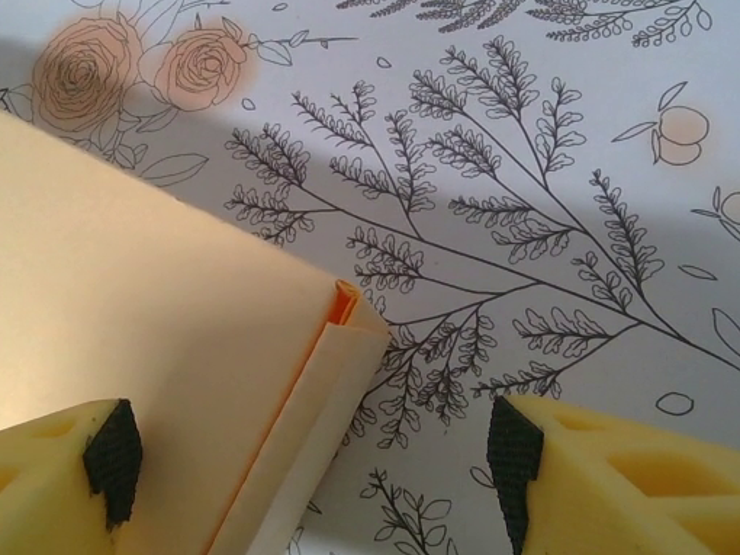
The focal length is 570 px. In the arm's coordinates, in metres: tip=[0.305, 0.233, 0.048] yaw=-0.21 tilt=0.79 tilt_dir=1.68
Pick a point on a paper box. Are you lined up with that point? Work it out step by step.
Paper box: at (22, 282)
Where the gripper would land if lowered vertically: (317, 424)
Error right in the picture ≈ -0.058 m
Error up in the picture ≈ 0.027 m
Picture right, in the arm's axes = (cos(yaw), sin(yaw)) = (cos(-0.21), sin(-0.21)) = (0.978, -0.208)
Picture up, in the arm's axes = (-sin(yaw), cos(yaw)) = (0.208, 0.978)
Move = error right × picture right + error up × picture up = -0.058 × (0.978, -0.208) + 0.027 × (0.208, 0.978) = (-0.051, 0.038) m
Goal = tip + move = (0.305, 0.233) + (-0.051, 0.038) = (0.254, 0.271) m
Distance to move = √((-0.051)² + 0.038²) = 0.064 m
Lined up (within 0.02 m)? 0.064 ≥ 0.02, so no
